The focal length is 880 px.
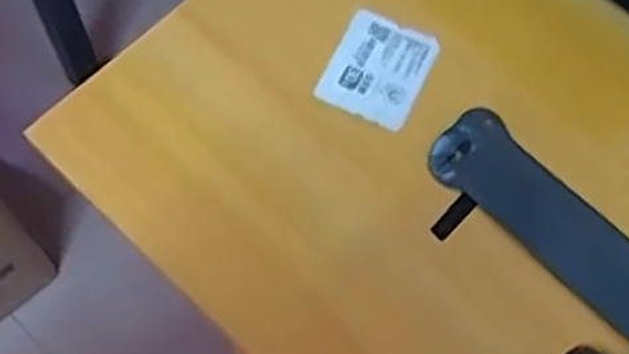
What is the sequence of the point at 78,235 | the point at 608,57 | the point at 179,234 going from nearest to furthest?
the point at 179,234 → the point at 608,57 → the point at 78,235

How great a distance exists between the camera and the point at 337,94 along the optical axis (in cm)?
46.0

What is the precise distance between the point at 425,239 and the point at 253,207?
0.281 feet

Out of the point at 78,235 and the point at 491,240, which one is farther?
the point at 78,235

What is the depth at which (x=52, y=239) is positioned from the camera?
37.02 inches

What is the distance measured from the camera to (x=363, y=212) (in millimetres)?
435

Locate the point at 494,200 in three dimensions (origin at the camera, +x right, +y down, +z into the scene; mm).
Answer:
(89, 12, 437)

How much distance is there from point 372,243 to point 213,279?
7.9 cm

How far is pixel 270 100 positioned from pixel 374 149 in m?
0.059

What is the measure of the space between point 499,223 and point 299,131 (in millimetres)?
110

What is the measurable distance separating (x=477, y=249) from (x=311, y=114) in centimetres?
10.8

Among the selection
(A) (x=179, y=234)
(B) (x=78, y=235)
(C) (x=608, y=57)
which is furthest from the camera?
(B) (x=78, y=235)

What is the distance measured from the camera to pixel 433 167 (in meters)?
0.443

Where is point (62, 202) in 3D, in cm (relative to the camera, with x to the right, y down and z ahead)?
(-27.1, 2.7, 94.8)

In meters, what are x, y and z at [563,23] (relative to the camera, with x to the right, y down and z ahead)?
(0.152, -0.094, 0.542)

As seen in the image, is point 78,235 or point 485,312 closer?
point 485,312

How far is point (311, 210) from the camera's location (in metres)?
0.434

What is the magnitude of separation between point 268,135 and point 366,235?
7.1 centimetres

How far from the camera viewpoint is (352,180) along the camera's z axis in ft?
1.452

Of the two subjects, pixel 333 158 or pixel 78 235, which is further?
pixel 78 235

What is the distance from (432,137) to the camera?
1.478ft

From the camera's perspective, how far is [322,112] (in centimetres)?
45.6

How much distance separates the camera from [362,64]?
0.466 m
